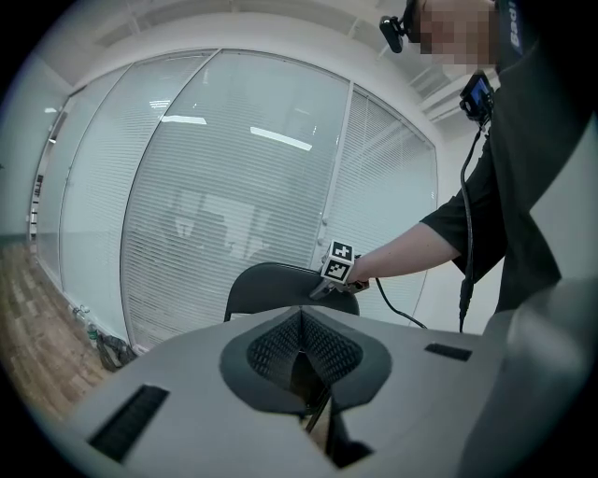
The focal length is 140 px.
How far off is the spot at pixel (306,295) from whoever took this picture in inches? Use a full sentence.
Answer: The distance from the camera to the spot at pixel (306,295) is 16.9 in.
How far off is the spot at pixel (348,231) from whoever took this picture in inches? Use a full sentence.
Answer: The distance from the camera to the spot at pixel (348,231) is 28.5 in.
How far off is the spot at pixel (263,119) from whoever took this picture in inches? Use a full sentence.
Answer: The distance from the camera to the spot at pixel (263,119) is 24.0 in.
How far off is the spot at pixel (194,207) from whoever took this picture in inches? Use a full sentence.
Answer: The distance from the camera to the spot at pixel (194,207) is 22.6 in.
How far off is the spot at pixel (220,138) from whoever took this picture in inches? Use a full sentence.
Answer: The distance from the camera to the spot at pixel (220,138) is 22.5 in.
How far off is the spot at pixel (390,268) from whoever took this picture in inches? Use a full sentence.
Answer: The distance from the camera to the spot at pixel (390,268) is 11.8 in.
